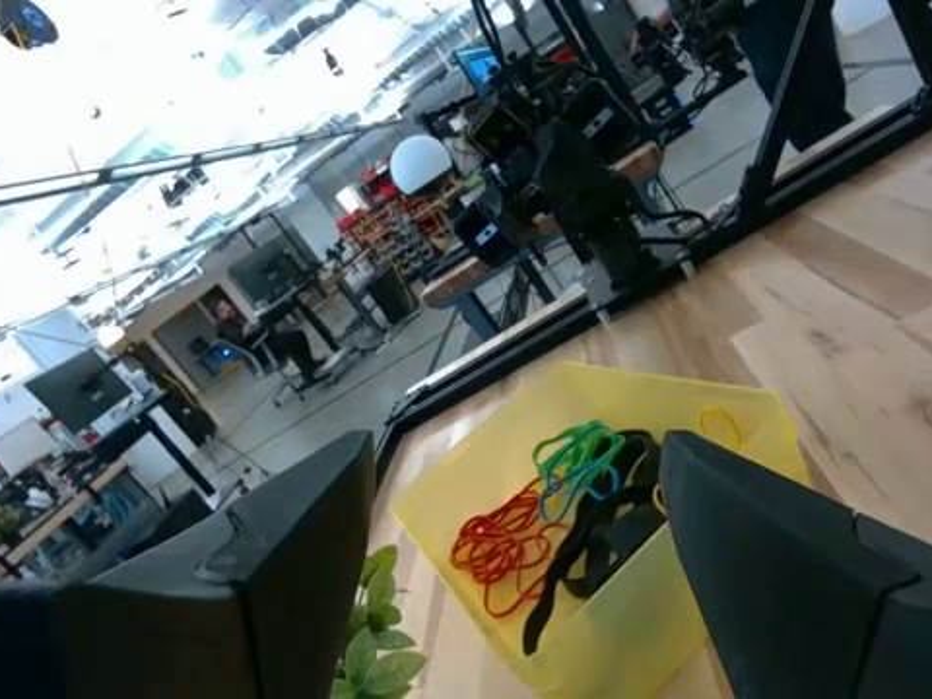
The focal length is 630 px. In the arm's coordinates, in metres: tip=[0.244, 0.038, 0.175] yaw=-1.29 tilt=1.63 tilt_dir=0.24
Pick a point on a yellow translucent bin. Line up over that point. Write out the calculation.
Yellow translucent bin: pixel (622, 637)
Going straight down, the gripper lands: below the image
Gap right in the image ≈ -0.039 m
Gap up in the image ≈ 0.133 m
Image right, in the arm's axes = (cos(yaw), sin(yaw)) = (cos(-1.29), sin(-1.29)) = (0.277, -0.961)
Image up, in the arm's axes = (-sin(yaw), cos(yaw)) = (0.961, 0.277)
Move = gap right · image right + gap up · image up = -0.039 · (0.277, -0.961) + 0.133 · (0.961, 0.277) = (0.117, 0.074) m
Target = tip + move = (0.244, 0.038) + (0.117, 0.074) = (0.361, 0.112) m
Distance to move = √(0.117² + 0.074²) = 0.138 m
Lined up already (within 0.02 m)? 0.138 ≥ 0.02, so no
